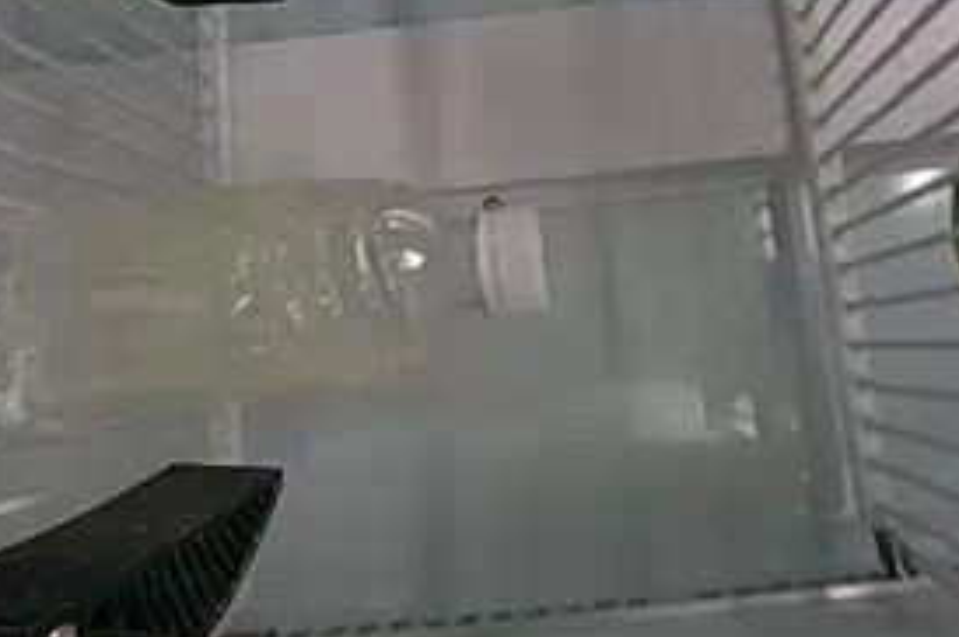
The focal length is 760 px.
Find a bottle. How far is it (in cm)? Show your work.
Position in the image: (183, 299)
Edge pixels: (235, 186), (260, 395)
Span in the image = sqrt((260 - 235)^2 + (395 - 186)^2) = 210 px
Real span: about 5.7 cm
Depth = focal length * real span / span in the image = 760 * 5.7 / 210 = 20.6 cm
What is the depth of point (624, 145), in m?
0.36
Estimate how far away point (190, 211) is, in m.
0.20
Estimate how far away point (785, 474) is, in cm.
35.2
